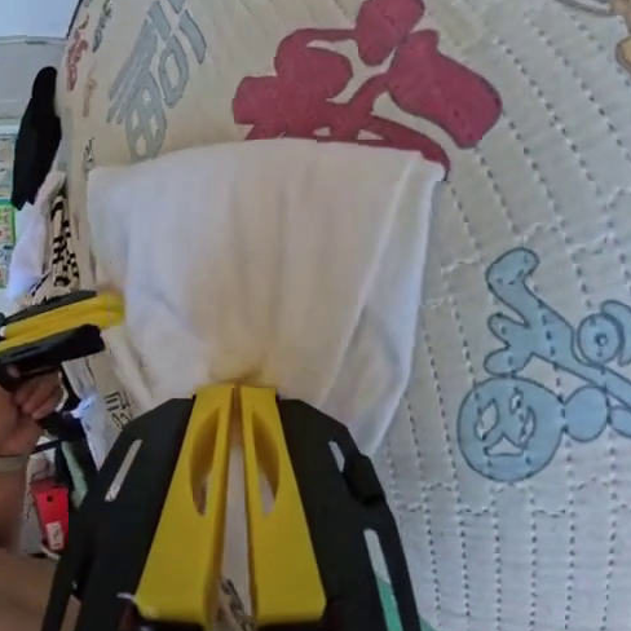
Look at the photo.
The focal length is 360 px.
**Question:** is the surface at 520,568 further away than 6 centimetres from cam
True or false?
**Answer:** true

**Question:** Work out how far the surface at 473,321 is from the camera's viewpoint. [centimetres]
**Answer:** about 11.3 centimetres

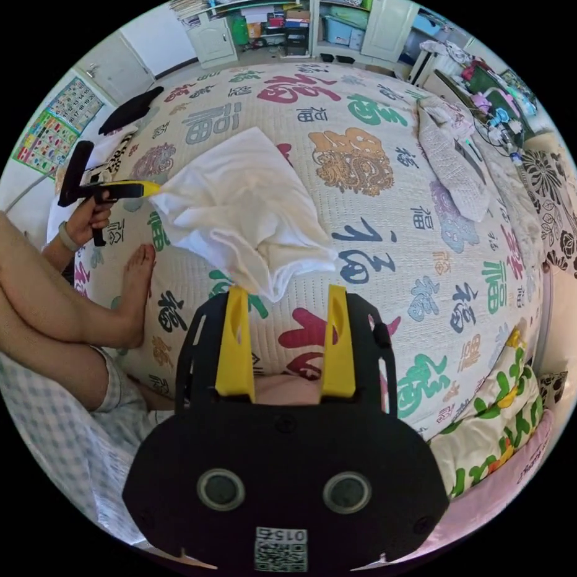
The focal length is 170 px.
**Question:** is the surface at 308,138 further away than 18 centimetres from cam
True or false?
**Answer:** true

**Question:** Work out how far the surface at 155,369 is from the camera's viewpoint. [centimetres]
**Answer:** about 29.4 centimetres

